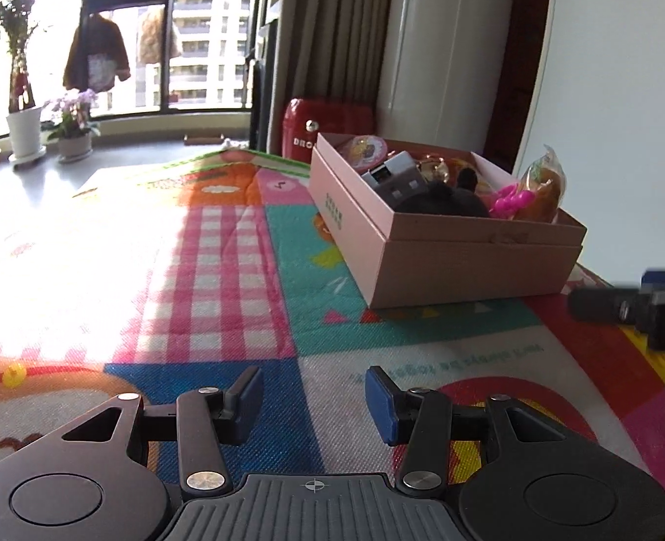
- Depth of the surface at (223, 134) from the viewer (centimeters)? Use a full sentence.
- The picture puts the surface at (223, 134) at a depth of 252 centimetres.
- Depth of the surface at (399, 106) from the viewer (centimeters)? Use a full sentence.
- The picture puts the surface at (399, 106) at a depth of 92 centimetres.
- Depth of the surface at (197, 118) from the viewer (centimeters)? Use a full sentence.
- The picture puts the surface at (197, 118) at a depth of 246 centimetres.
